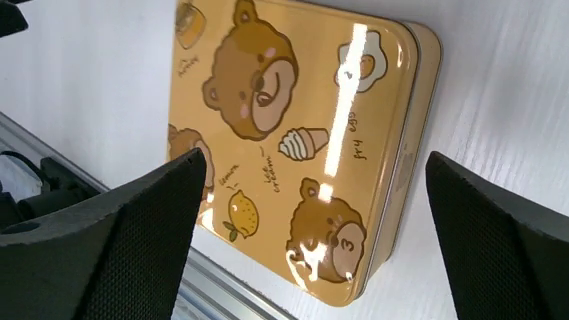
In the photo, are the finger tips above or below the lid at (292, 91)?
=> Below.
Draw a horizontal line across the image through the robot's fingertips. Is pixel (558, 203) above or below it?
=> Below.
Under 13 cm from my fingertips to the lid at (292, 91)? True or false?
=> True.
